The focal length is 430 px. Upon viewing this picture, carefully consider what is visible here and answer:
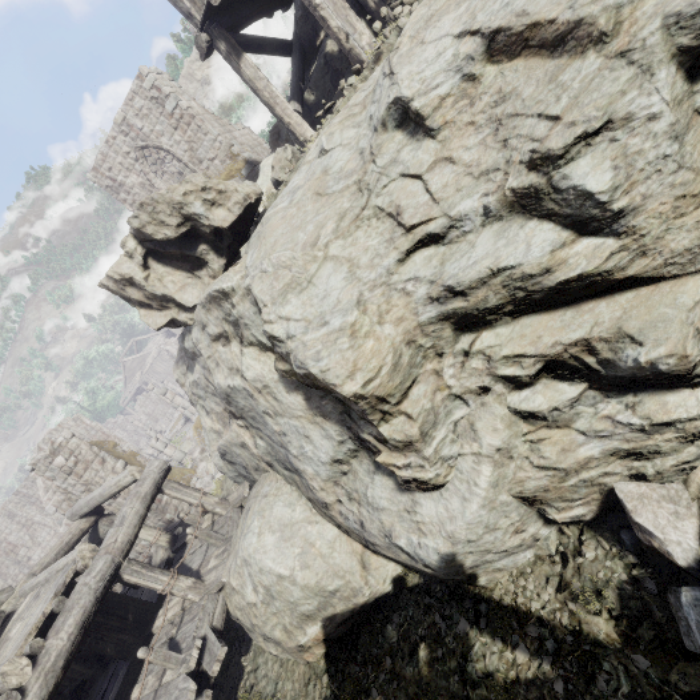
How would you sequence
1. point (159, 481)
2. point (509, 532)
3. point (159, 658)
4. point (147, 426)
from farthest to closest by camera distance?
point (147, 426) → point (159, 481) → point (159, 658) → point (509, 532)

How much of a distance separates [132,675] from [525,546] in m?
9.00

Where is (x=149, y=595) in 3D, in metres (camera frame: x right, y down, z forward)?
(-5.60, 6.86, 11.44)

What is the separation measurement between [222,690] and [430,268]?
418 inches

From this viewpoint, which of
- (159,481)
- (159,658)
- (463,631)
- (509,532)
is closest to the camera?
(509,532)

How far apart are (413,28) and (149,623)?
41.4ft

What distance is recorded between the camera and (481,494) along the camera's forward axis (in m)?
5.14

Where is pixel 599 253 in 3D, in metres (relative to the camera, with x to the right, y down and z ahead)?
(2.29, -0.88, 4.06)

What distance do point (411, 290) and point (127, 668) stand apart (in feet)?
33.7

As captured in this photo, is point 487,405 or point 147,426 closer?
point 487,405

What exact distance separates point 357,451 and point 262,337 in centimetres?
236

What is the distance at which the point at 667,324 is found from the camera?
4019 mm

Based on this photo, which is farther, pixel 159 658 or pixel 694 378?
pixel 159 658

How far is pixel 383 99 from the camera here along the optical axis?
533cm

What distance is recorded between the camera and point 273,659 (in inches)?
345

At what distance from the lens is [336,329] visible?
16.6ft

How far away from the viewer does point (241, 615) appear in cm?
849

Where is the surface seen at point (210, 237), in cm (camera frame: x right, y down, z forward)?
(-257, -206, 777)

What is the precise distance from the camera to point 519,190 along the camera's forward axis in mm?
4230

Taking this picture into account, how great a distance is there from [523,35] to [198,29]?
762 cm

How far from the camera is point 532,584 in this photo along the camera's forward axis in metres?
5.53

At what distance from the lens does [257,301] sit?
618 centimetres

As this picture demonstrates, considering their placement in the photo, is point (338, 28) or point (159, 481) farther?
point (159, 481)
